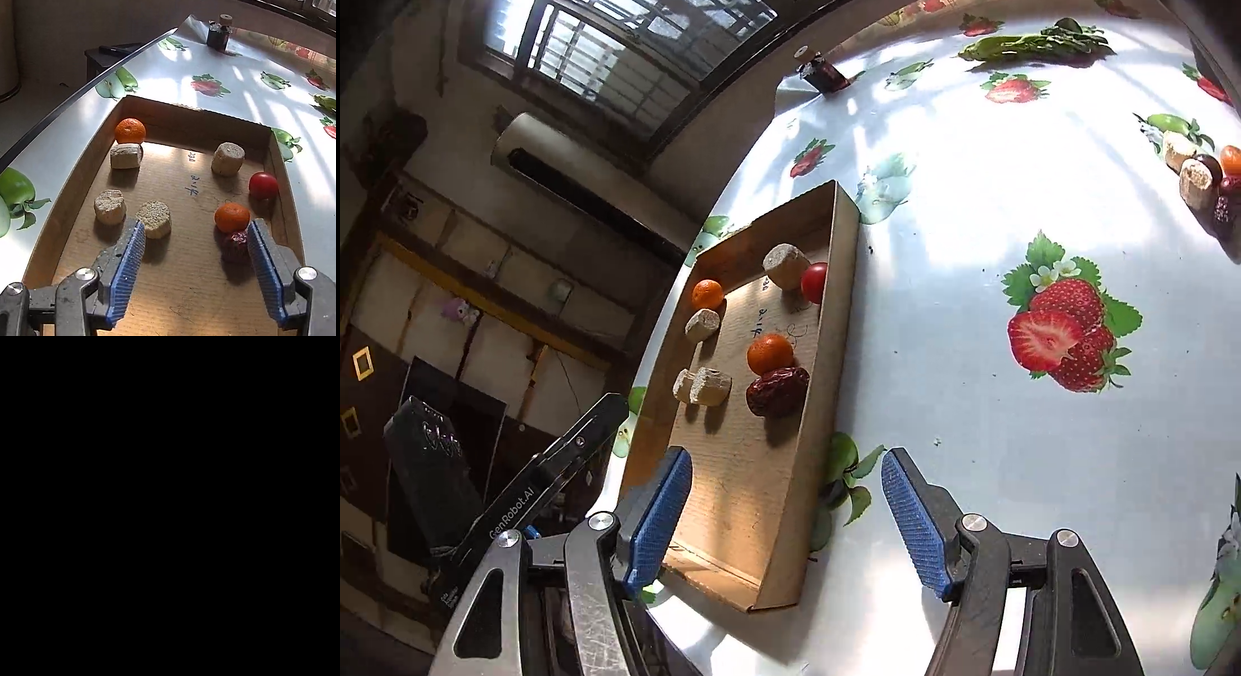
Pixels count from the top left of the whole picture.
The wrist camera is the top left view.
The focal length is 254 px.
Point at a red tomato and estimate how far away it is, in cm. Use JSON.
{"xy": [262, 184], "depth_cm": 25.9}
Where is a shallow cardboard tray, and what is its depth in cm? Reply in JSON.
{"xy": [76, 177], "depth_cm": 21.1}
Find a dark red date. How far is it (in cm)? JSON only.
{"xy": [235, 243], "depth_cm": 20.3}
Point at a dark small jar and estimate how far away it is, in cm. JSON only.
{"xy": [218, 33], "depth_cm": 59.5}
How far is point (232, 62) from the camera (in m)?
0.57
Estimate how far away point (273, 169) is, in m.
0.29
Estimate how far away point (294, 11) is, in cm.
112.0
